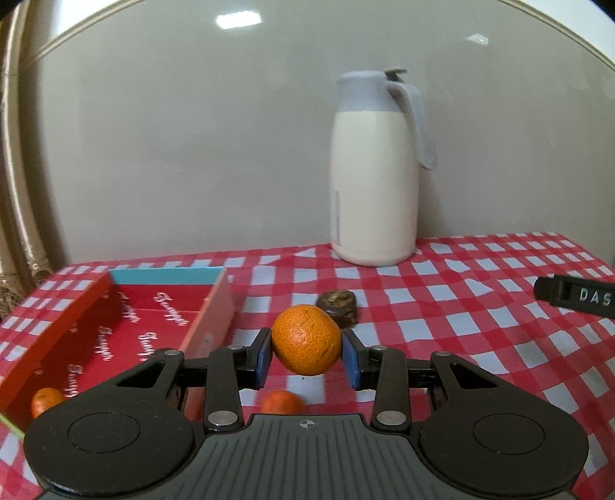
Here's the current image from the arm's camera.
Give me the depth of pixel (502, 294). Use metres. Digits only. 0.304
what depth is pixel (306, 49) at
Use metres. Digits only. 0.376
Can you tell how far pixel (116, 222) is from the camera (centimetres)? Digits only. 49.4
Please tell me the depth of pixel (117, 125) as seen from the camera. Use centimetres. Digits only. 41.1
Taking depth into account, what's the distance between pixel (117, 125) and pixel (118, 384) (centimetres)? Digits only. 55.0
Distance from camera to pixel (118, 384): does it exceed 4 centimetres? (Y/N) Y
